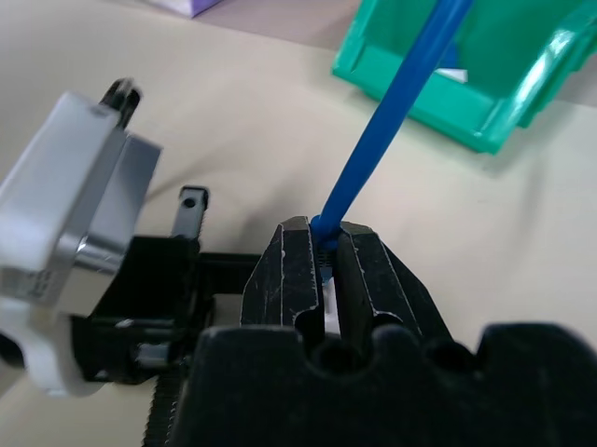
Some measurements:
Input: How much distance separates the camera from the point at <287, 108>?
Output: 26 cm
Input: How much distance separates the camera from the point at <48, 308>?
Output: 10 cm
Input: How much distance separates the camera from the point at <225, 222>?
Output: 20 cm
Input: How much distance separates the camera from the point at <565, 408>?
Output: 5 cm
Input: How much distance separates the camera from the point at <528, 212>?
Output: 20 cm
